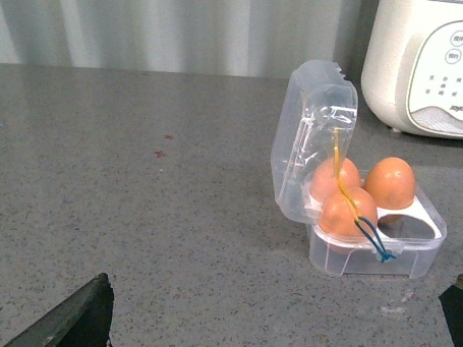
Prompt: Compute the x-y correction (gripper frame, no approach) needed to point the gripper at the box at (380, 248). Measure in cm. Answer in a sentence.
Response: You'd move 8.9 cm right and 10.0 cm down.

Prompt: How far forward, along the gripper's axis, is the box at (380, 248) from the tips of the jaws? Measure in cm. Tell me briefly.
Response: Roughly 15.3 cm ahead of the tips.

